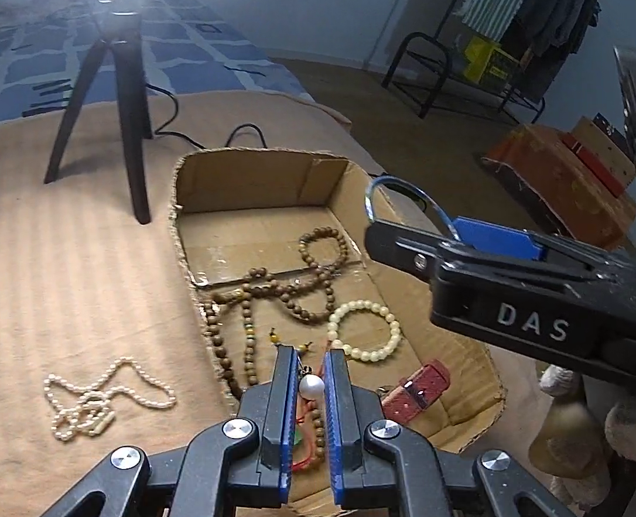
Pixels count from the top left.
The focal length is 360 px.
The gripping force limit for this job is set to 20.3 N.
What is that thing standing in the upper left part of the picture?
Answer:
It is a black tripod stand.
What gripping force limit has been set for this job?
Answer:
The gripping force limit is 20.3 N.
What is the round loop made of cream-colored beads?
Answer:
A beaded bracelet
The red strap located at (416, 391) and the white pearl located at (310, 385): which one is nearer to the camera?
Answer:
the white pearl
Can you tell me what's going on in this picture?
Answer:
A gripper reaches into an open cardboard box holding beaded jewelry and a red strap, with a pearl-like strand lying beside the box and a second gripper arm on the right.
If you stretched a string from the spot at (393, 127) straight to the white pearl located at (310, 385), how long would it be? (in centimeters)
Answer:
149.1 centimeters
